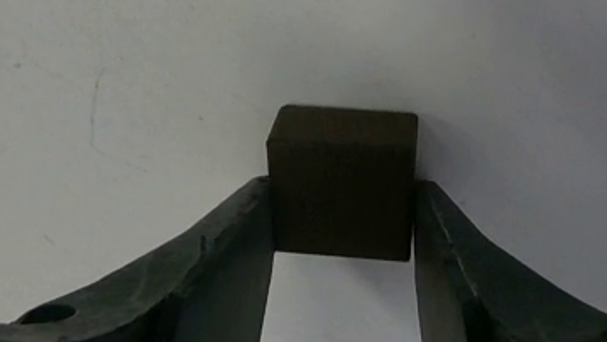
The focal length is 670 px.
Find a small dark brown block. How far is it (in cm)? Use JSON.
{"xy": [340, 163], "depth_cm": 13.3}
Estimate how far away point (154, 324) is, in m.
0.072
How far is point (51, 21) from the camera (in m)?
0.138
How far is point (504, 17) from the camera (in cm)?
12.7
